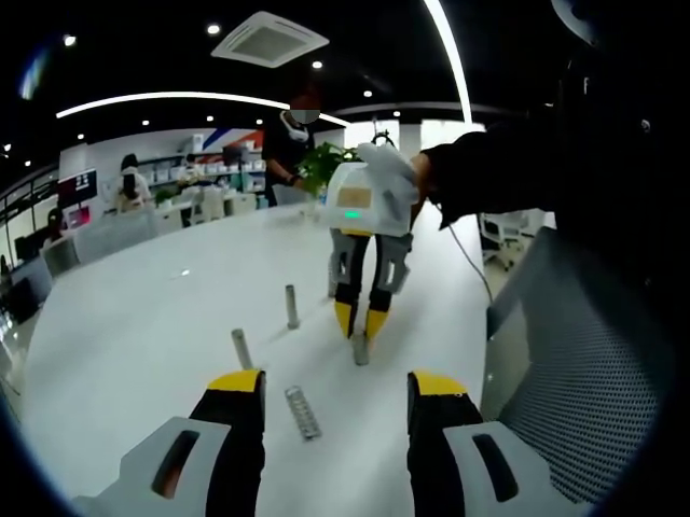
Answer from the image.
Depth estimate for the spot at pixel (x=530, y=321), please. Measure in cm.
~20.0 centimeters
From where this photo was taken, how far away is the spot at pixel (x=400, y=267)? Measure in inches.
~8.8 inches
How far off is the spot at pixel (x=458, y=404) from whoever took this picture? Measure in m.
~0.070 meters
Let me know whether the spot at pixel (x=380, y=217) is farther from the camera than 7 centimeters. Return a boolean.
true
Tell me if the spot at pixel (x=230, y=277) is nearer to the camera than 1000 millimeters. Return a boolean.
true
